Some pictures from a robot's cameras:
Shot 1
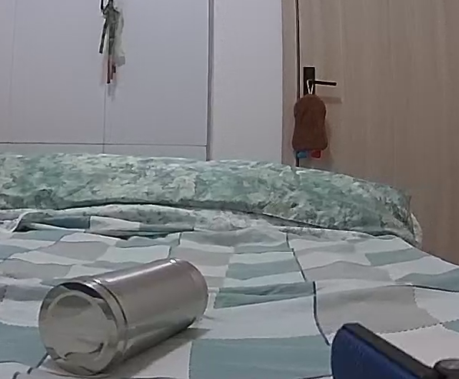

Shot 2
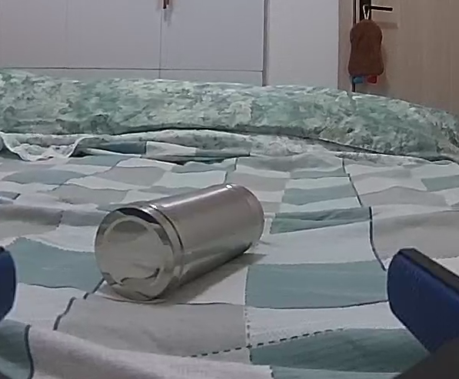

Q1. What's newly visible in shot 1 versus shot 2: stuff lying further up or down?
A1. up

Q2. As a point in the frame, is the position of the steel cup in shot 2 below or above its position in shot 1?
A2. above

